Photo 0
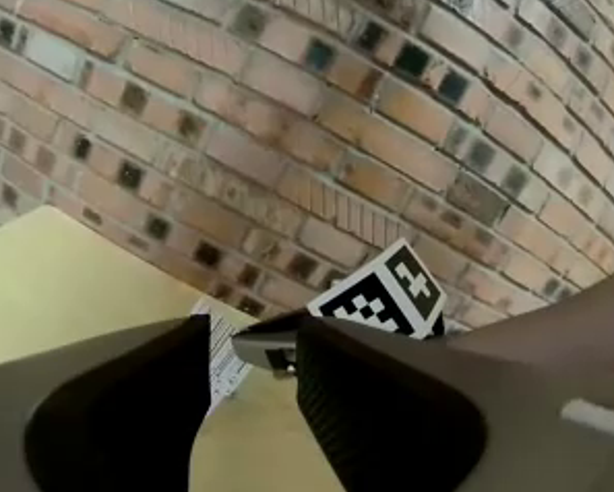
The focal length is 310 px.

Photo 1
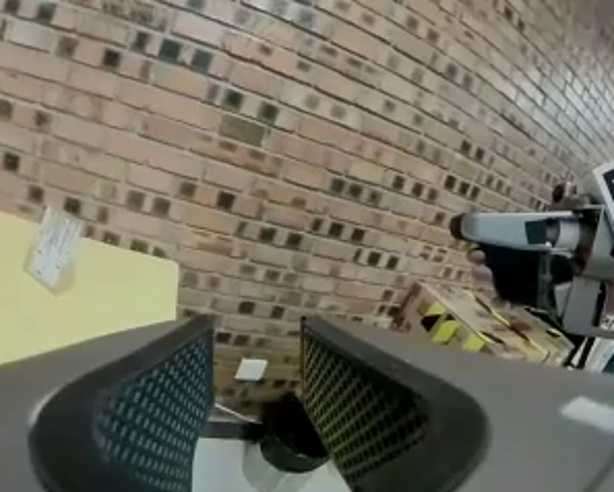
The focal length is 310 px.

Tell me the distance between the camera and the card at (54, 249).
46.2 cm, roughly.
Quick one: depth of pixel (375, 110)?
It's about 77.4 cm away.
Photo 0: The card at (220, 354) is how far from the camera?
Maybe 33.9 cm.
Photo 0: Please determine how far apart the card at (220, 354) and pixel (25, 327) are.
Best guess: 23.8 cm.
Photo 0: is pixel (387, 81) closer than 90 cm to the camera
Yes
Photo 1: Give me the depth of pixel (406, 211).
The camera is 96.2 cm from pixel (406, 211).
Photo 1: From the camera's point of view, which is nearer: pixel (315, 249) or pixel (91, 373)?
Should be pixel (91, 373).
